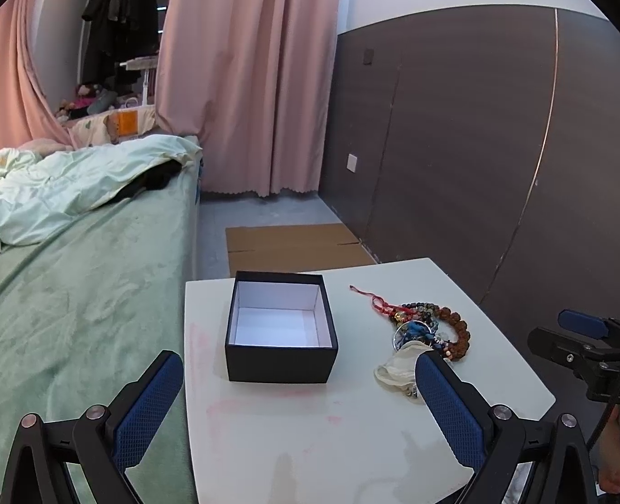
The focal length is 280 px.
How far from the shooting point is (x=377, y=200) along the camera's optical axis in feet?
4.263

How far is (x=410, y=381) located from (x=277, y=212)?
1498 mm

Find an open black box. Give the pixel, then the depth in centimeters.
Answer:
(281,327), 33.3 centimeters

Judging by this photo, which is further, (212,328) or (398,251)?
(398,251)

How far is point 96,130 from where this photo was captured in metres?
1.240

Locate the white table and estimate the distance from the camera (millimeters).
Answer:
(317, 445), 210 millimeters

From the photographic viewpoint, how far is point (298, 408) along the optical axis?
0.243 metres

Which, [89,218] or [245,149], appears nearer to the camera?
[89,218]

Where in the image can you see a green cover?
(46,282)

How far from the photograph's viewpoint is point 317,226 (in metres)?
1.580

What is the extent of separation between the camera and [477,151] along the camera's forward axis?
2.378 ft

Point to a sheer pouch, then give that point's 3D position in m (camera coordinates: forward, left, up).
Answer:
(399, 370), at (0.280, -0.102, -0.130)

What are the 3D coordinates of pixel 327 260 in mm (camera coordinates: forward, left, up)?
(1295, -82, -40)

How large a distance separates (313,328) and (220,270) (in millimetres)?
893

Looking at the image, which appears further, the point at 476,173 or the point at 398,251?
the point at 398,251

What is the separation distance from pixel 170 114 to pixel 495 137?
4.808ft

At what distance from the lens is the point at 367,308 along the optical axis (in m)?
0.385

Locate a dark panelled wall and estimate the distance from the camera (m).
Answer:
[476,146], 0.725 m

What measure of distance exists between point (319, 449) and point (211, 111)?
1678mm

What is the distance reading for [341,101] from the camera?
153.0 cm

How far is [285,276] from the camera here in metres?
0.335

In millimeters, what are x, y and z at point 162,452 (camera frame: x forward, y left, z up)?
(176, 132, -178)
